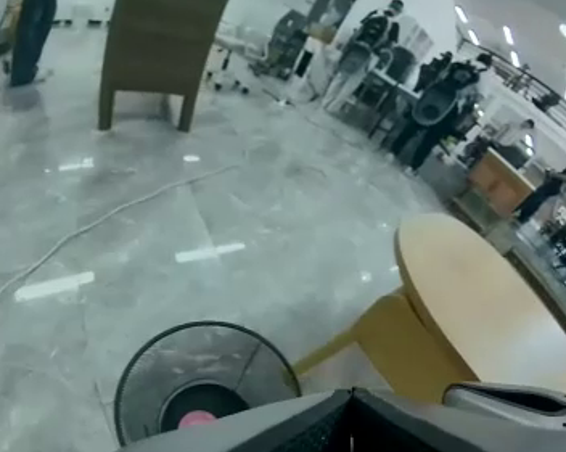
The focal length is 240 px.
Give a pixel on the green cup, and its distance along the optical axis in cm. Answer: I can't see the green cup here.
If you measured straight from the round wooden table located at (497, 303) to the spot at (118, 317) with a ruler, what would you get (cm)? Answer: 79.5 centimetres
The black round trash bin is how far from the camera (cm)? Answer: 48.0 centimetres
